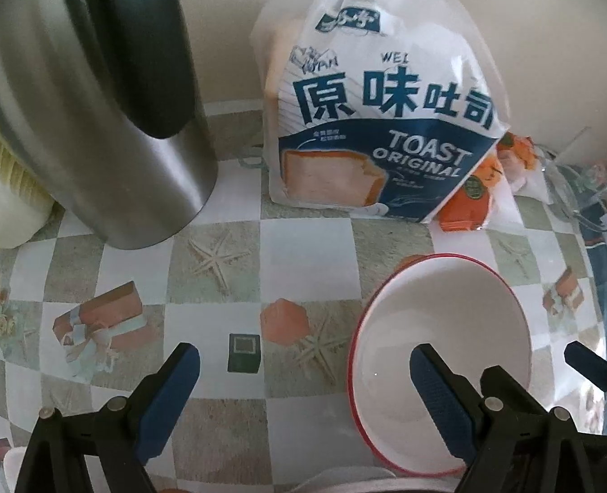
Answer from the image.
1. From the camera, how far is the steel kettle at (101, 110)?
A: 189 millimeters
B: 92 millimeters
B
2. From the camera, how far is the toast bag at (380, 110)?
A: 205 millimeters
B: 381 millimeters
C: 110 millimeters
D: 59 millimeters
C
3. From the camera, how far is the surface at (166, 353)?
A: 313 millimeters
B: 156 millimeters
B
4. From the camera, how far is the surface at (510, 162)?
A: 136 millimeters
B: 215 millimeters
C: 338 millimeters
B
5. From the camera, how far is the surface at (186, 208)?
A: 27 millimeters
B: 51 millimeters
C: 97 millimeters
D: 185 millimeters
D
